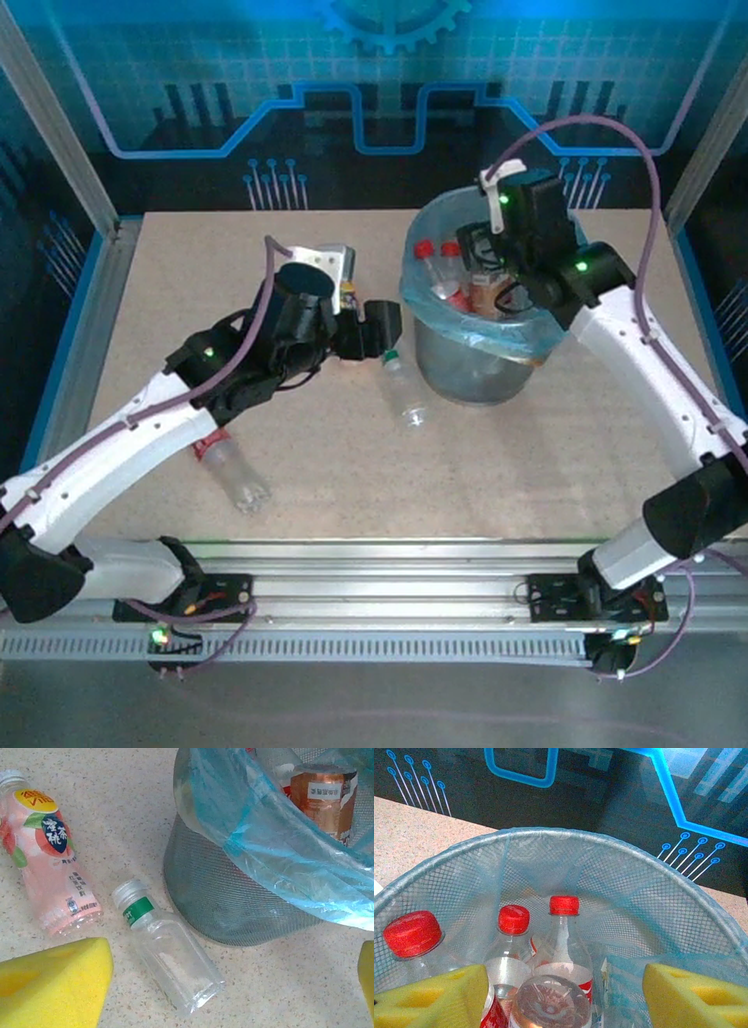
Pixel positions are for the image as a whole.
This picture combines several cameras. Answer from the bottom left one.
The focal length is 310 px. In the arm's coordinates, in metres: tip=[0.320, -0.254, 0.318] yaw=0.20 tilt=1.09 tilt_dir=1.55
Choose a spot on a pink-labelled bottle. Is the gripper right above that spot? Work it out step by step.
Pink-labelled bottle: at (47, 868)
Spot straight below the gripper: (122, 1013)
Error right in the picture: about -0.109 m
Error up in the picture: about 0.128 m
Picture right, in the arm's axes = (cos(yaw), sin(yaw)) = (cos(0.20), sin(0.20)) = (0.980, 0.199)
Picture up, in the arm's axes = (-sin(yaw), cos(yaw)) = (-0.199, 0.980)
Move = error right * picture right + error up * picture up = -0.109 * (0.980, 0.199) + 0.128 * (-0.199, 0.980) = (-0.132, 0.104) m
Target = tip + move = (0.320, -0.254) + (-0.132, 0.104) = (0.188, -0.150) m
Distance to move = sqrt((-0.132)^2 + 0.104^2) = 0.168 m
Lined up (within 0.02 m)? 0.168 >= 0.02, so no
